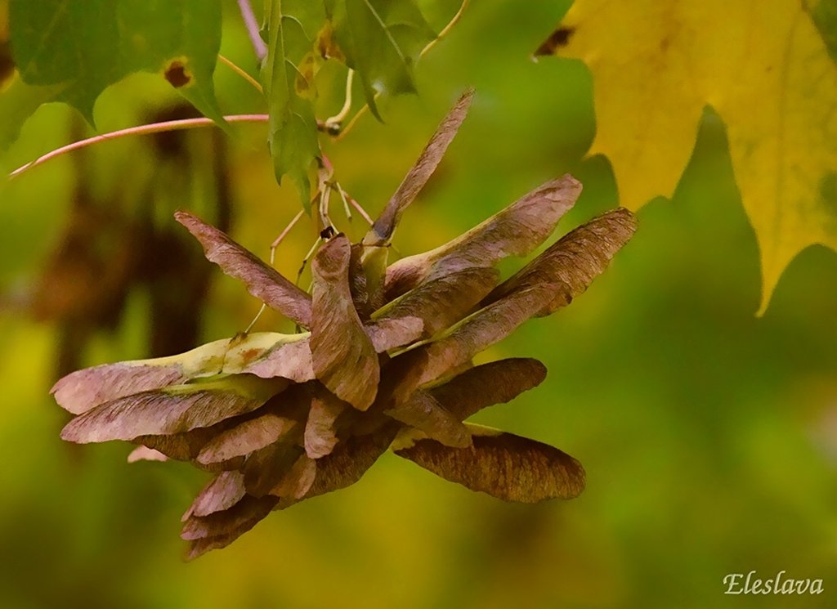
Sanity check: how long is the brown seed wing at [172, 409] really? A rough figure will do.
Answer:
4 cm.
